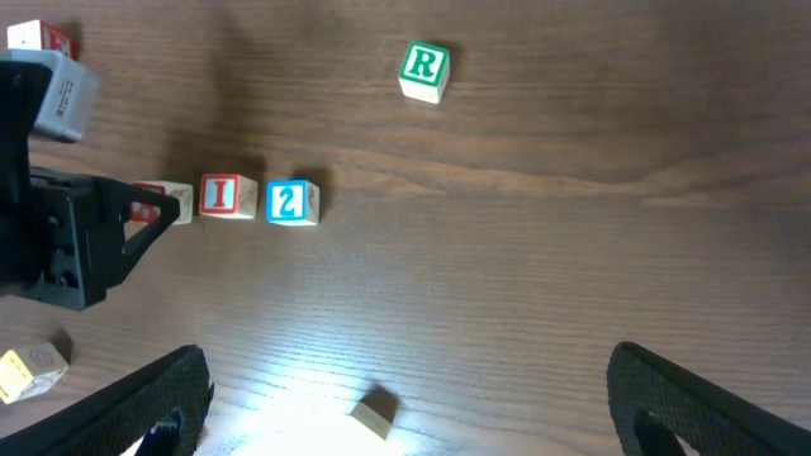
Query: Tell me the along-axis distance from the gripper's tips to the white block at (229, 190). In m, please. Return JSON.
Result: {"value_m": 0.211}
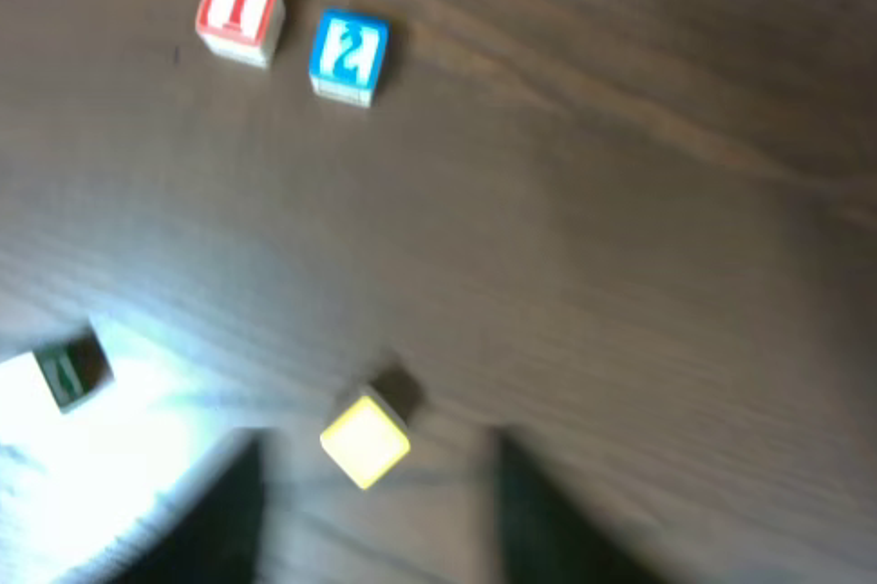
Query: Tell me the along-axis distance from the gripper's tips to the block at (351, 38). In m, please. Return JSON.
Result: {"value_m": 0.202}
